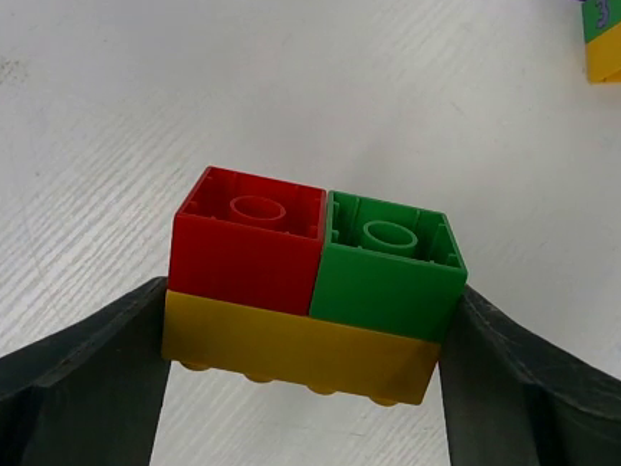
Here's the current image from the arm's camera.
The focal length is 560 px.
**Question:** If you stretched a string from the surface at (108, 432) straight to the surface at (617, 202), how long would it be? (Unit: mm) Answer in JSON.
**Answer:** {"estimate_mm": 239}

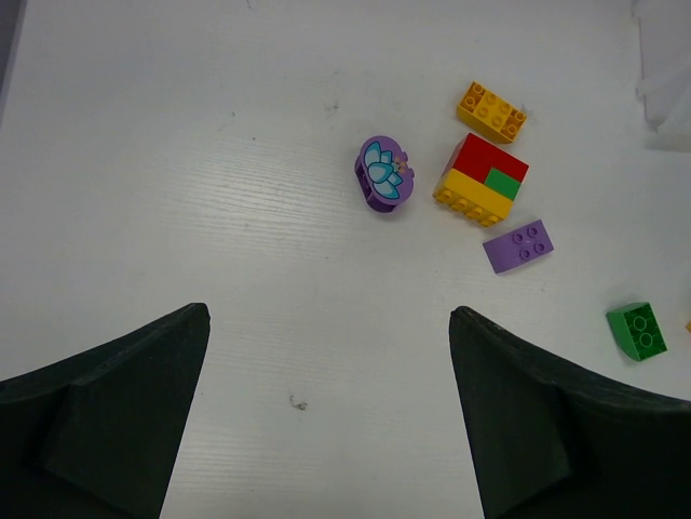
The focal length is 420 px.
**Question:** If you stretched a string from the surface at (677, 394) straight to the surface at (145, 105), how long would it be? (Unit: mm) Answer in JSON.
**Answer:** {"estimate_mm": 568}

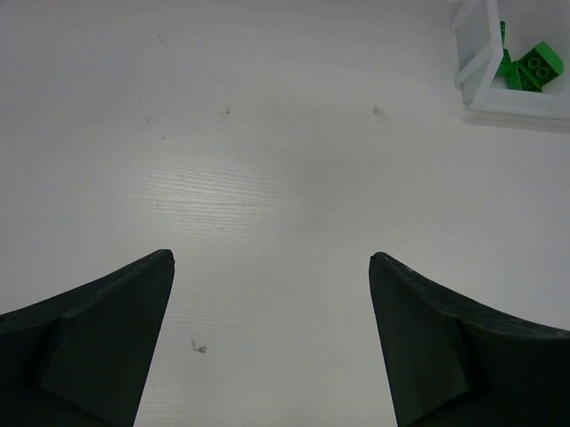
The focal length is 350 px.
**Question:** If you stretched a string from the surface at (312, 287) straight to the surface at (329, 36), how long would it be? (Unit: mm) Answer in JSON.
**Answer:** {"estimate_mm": 334}

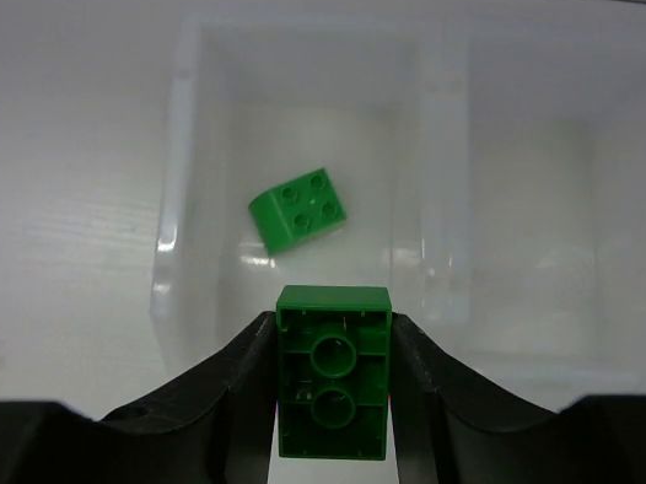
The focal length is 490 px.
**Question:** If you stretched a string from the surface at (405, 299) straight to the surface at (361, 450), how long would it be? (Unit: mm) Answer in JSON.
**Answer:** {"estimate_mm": 126}

